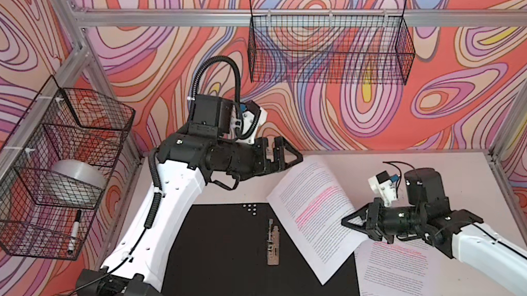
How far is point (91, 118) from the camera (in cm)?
100.5
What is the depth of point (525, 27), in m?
0.97
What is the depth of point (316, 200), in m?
0.90
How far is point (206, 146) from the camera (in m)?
0.57
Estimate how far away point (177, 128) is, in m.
1.20
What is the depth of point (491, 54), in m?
1.03
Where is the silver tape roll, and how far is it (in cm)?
(78, 183), 71.4 cm
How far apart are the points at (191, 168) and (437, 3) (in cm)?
75.9
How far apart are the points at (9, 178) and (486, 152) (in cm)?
130.0
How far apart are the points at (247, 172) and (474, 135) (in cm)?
88.2
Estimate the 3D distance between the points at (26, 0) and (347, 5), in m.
0.71
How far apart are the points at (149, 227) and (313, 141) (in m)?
0.83
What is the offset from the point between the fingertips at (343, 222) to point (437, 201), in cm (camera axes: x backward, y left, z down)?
14.8, -15.5, -5.0
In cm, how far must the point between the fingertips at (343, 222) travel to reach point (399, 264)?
24.8
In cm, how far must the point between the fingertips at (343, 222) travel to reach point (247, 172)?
25.1
